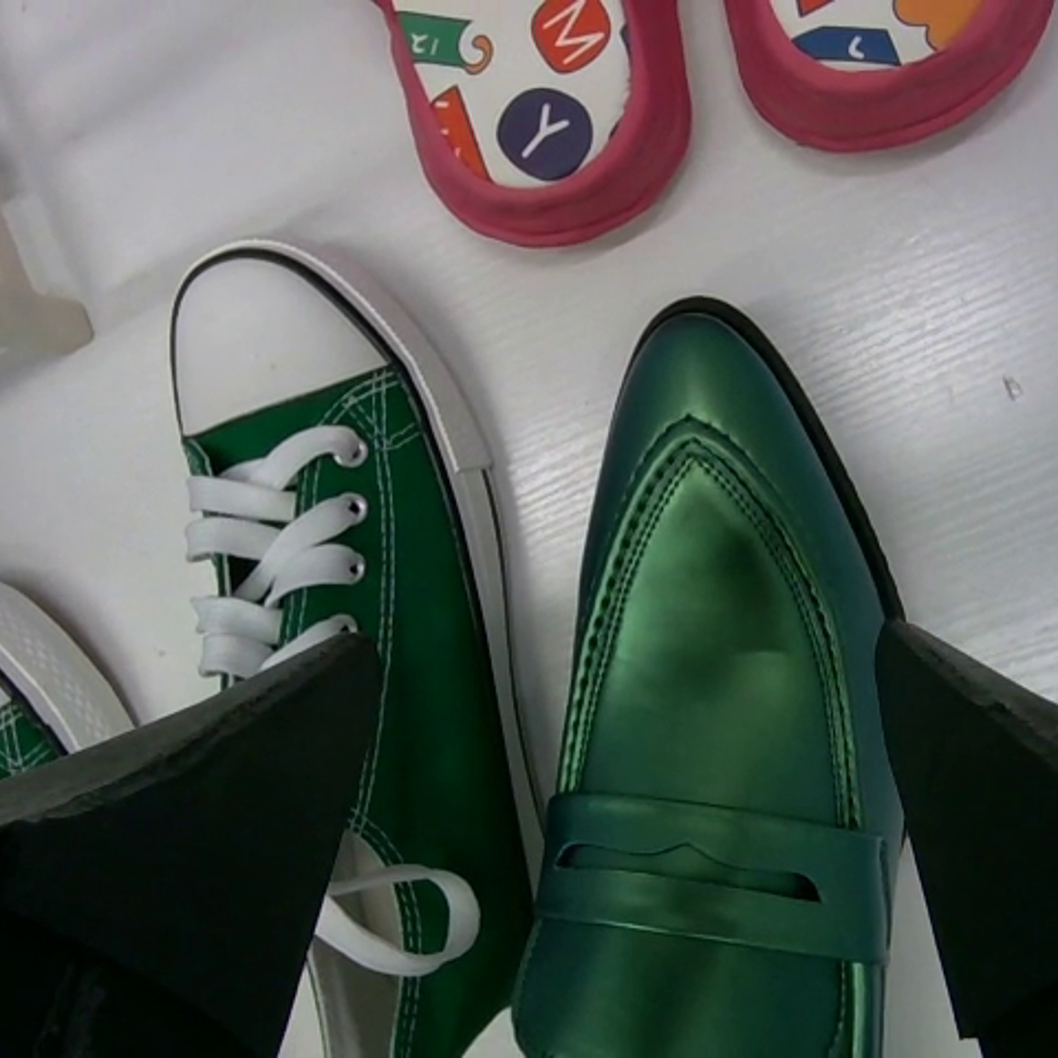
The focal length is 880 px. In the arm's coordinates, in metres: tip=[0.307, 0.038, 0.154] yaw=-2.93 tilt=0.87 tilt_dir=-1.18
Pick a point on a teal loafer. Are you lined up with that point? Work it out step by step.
Teal loafer: at (726, 827)
Spot straight below the gripper: (698, 602)
Gap right in the image ≈ 0.009 m
Gap up in the image ≈ -0.054 m
Image right, in the arm's axes = (cos(yaw), sin(yaw)) = (cos(-2.93), sin(-2.93)) = (-0.978, -0.210)
Image up, in the arm's axes = (-sin(yaw), cos(yaw)) = (0.210, -0.978)
Move = gap right * image right + gap up * image up = 0.009 * (-0.978, -0.210) + (-0.054) * (0.210, -0.978) = (-0.020, 0.051) m
Target = tip + move = (0.307, 0.038) + (-0.020, 0.051) = (0.287, 0.089) m
Length of the move = sqrt((-0.020)^2 + 0.051^2) = 0.055 m
Lined up (within 0.02 m)? 0.055 >= 0.02, so no
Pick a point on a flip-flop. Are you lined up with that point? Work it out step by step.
Flip-flop: at (549, 109)
Spot straight below the gripper: (698, 602)
Gap right in the image ≈ -0.040 m
Gap up in the image ≈ 0.133 m
Image right, in the arm's axes = (cos(yaw), sin(yaw)) = (cos(-2.93), sin(-2.93)) = (-0.978, -0.210)
Image up, in the arm's axes = (-sin(yaw), cos(yaw)) = (0.210, -0.978)
Move = gap right * image right + gap up * image up = -0.040 * (-0.978, -0.210) + 0.133 * (0.210, -0.978) = (0.067, -0.122) m
Target = tip + move = (0.307, 0.038) + (0.067, -0.122) = (0.374, -0.084) m
Length of the move = sqrt(0.067^2 + (-0.122)^2) = 0.139 m
Lined up (within 0.02 m)? 0.139 >= 0.02, so no
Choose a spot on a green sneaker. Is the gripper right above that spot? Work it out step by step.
Green sneaker: at (333, 441)
Spot straight below the gripper: (698, 602)
Gap right in the image ≈ -0.105 m
Gap up in the image ≈ 0.044 m
Image right, in the arm's axes = (cos(yaw), sin(yaw)) = (cos(-2.93), sin(-2.93)) = (-0.978, -0.210)
Image up, in the arm's axes = (-sin(yaw), cos(yaw)) = (0.210, -0.978)
Move = gap right * image right + gap up * image up = -0.105 * (-0.978, -0.210) + 0.044 * (0.210, -0.978) = (0.112, -0.021) m
Target = tip + move = (0.307, 0.038) + (0.112, -0.021) = (0.419, 0.017) m
Length of the move = sqrt(0.112^2 + (-0.021)^2) = 0.114 m
Lined up (within 0.02 m)? 0.114 >= 0.02, so no
